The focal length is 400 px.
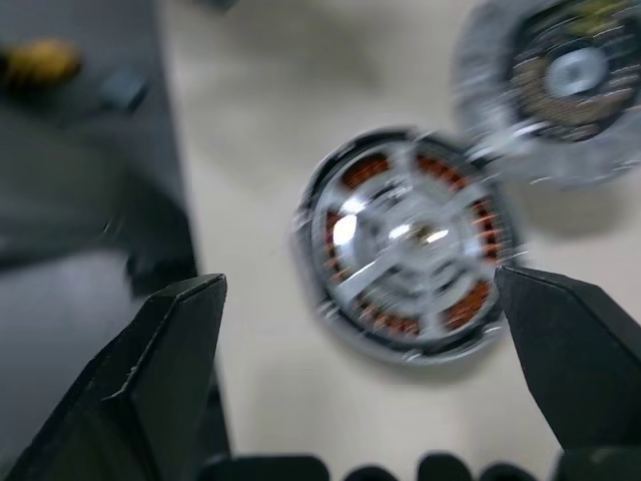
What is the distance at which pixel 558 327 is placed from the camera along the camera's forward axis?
3.05 inches

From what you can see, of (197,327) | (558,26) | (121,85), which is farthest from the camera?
(121,85)

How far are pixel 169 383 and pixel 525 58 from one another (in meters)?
0.169

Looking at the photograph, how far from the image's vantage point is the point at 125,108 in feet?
2.716

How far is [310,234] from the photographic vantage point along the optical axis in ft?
0.551

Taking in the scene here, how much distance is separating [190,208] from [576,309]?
152 mm

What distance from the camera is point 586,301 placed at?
7.3 centimetres

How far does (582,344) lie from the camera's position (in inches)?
2.78

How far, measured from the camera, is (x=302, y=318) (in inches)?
6.71

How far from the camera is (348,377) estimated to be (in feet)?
0.545

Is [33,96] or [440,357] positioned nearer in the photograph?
[440,357]

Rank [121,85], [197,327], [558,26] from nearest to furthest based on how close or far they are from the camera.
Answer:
[197,327]
[558,26]
[121,85]

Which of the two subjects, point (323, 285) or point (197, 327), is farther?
point (323, 285)

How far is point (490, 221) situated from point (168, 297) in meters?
0.137

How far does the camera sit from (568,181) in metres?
0.163

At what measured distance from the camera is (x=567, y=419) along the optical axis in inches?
2.92

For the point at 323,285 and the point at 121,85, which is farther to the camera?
the point at 121,85

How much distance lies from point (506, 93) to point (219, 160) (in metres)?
0.128

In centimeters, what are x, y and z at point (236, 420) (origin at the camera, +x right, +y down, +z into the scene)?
(-3.3, 7.0, 15.6)

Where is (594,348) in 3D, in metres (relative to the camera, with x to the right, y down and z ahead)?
(0.047, 0.018, 0.068)

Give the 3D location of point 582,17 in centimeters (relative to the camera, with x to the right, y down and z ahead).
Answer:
(9.8, -8.5, 14.6)

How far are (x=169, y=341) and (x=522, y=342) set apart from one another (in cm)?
7.6

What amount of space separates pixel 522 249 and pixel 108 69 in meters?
0.955
